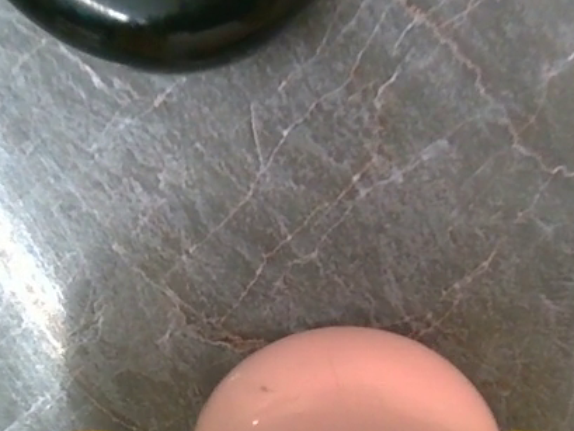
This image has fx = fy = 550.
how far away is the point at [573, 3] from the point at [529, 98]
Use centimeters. 1.4 cm
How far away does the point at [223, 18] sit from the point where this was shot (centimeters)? 6.4 cm
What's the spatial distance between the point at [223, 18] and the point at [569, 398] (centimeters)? 8.2 cm
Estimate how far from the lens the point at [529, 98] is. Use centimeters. 8.0 cm
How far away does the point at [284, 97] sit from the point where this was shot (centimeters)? 8.2 cm
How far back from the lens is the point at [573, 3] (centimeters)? 7.7 cm
